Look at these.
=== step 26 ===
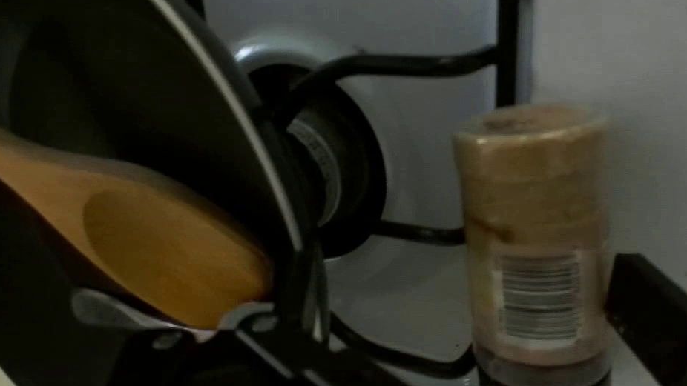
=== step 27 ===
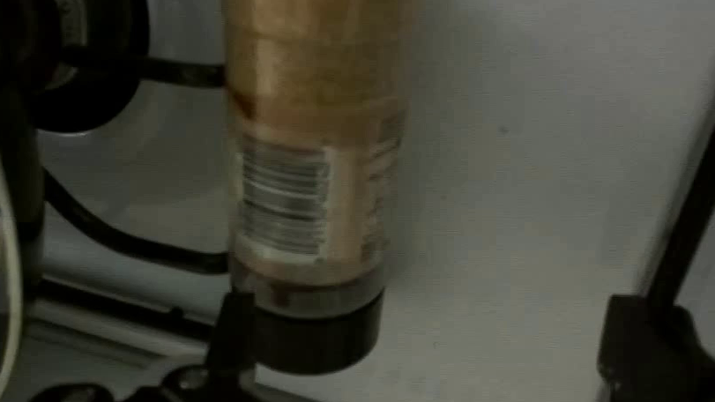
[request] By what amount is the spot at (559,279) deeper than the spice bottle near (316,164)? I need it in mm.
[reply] From the camera, the spot at (559,279) is more distant than the spice bottle near (316,164) by 41mm.
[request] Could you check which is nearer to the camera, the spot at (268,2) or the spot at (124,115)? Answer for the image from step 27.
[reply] Between the spot at (268,2) and the spot at (124,115), the one closer to the camera is the spot at (268,2).
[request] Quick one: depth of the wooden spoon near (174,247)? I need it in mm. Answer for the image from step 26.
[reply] Seen from the camera, the wooden spoon near (174,247) lies at a depth of 213mm.
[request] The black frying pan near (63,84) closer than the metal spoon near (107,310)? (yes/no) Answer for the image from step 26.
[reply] Yes.
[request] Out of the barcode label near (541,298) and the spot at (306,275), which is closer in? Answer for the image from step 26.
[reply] Out of the barcode label near (541,298) and the spot at (306,275), closest to the camera is the spot at (306,275).
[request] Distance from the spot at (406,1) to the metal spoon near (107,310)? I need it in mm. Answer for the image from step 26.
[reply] A string stretched from the metal spoon near (107,310) to the spot at (406,1) would measure 214mm.
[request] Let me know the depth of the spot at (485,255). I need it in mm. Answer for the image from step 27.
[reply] Judging by eye, the spot at (485,255) is 200mm from the camera.
